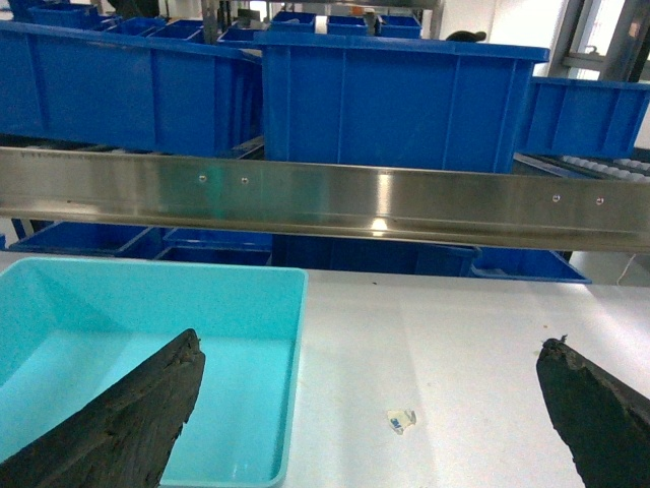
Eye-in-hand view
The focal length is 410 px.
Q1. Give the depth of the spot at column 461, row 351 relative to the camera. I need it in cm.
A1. Around 49.2 cm

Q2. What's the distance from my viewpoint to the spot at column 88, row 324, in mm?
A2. Around 477 mm

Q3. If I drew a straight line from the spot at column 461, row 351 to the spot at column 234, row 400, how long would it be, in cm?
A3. Around 27.1 cm

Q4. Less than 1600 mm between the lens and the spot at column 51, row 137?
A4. Yes

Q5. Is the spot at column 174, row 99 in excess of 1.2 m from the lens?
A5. No

